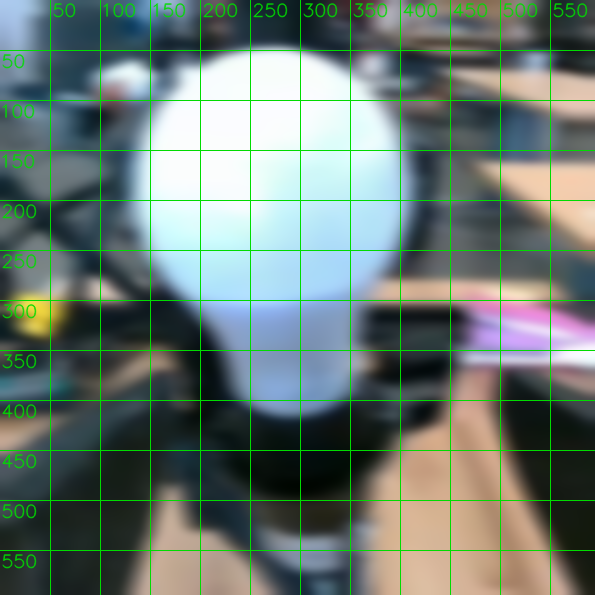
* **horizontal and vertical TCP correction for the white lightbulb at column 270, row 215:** 0.6 inches left, then 1.3 inches up
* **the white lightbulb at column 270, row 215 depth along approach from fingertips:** 0.7 inches
